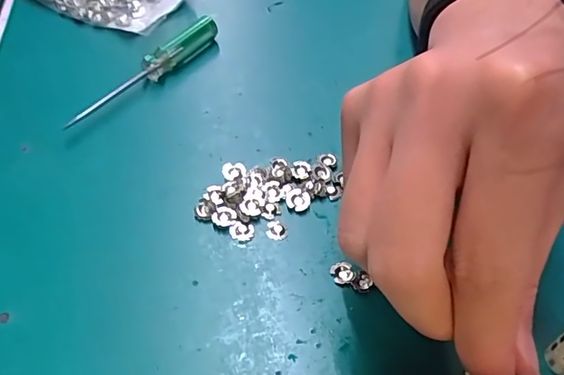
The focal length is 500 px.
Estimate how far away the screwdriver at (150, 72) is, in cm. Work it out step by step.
Opposite edges: (65, 128), (216, 23)
Real size across the view ≈ 10.5 cm
Size in the image = √((216 − 65)² + (128 − 23)²) = 184 px
Distance = focal length × real size / size in the image = 500 × 10.5 / 184 = 28.5 cm
